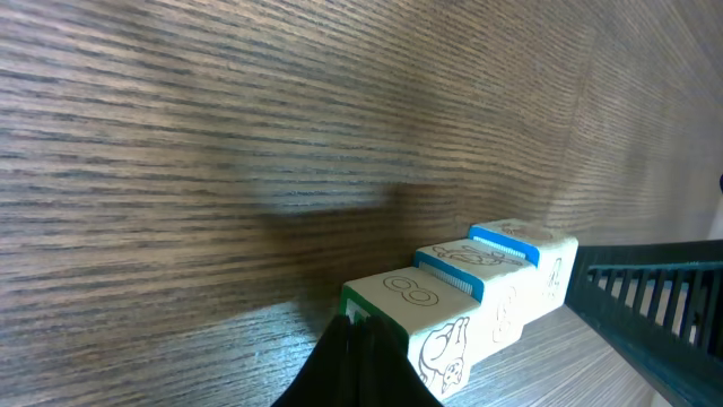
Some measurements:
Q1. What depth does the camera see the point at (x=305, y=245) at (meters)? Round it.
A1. 0.10 meters

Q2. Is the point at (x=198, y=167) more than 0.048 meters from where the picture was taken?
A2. yep

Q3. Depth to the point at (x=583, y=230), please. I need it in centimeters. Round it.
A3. 22 centimeters

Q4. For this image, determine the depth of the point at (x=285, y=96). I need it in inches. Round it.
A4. 4 inches

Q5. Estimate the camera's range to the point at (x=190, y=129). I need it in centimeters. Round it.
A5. 8 centimeters

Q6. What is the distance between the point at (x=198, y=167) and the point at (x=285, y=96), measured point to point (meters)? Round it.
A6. 0.03 meters

